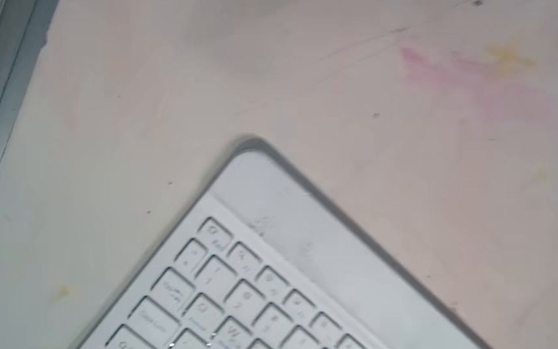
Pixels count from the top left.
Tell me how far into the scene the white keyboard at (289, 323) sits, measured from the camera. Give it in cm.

21.0 centimeters

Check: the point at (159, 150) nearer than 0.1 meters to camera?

no

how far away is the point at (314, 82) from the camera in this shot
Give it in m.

0.186 meters

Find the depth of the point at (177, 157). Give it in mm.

194 millimeters

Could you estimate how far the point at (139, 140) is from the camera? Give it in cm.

19.2 centimeters

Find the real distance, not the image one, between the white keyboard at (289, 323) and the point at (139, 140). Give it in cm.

10.5 centimeters

